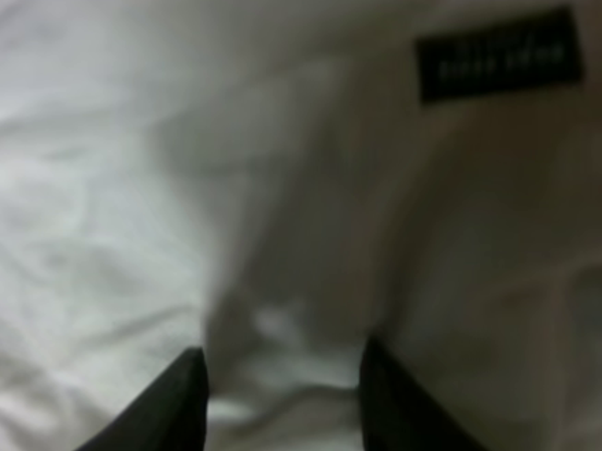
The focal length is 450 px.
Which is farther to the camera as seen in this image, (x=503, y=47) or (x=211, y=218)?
(x=211, y=218)

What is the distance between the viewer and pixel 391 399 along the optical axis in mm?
73

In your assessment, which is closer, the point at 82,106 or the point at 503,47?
the point at 503,47

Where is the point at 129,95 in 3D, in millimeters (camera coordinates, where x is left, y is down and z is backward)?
(37, -28, -93)

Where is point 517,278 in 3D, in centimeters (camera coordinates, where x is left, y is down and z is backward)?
(-3.9, 1.0, -8.1)

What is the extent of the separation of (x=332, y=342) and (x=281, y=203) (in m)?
0.032

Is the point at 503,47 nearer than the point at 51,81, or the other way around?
the point at 503,47

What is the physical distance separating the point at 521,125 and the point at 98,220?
0.300ft

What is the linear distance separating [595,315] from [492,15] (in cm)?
5.5

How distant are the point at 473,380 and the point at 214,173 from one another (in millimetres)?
67

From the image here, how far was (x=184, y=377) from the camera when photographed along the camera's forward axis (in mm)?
77

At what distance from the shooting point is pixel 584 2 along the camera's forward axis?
0.069 m

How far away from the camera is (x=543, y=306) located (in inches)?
3.22

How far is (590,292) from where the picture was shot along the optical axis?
8.0 cm

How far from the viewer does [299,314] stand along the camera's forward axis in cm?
9.5

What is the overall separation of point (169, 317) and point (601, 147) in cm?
9.3

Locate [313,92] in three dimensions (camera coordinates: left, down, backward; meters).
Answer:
(-0.002, -0.025, -0.083)

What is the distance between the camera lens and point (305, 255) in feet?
0.301

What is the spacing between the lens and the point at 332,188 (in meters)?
0.087

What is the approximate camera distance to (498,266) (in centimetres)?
8.2

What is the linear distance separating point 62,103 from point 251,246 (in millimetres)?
55
